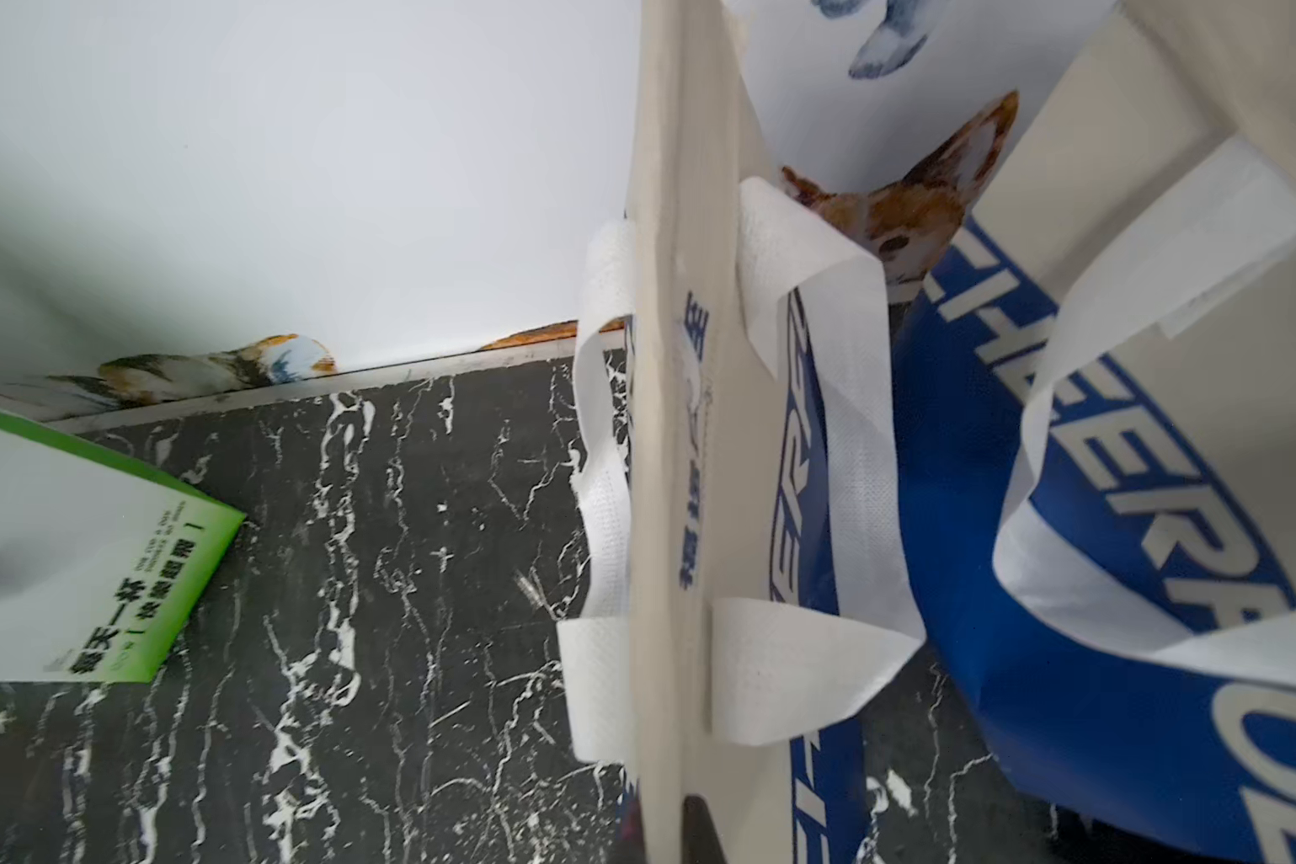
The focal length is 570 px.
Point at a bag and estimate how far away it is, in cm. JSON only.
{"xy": [59, 551], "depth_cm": 30.2}
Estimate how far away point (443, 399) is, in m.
0.407
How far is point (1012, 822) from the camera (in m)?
0.286
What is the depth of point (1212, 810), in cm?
16.1
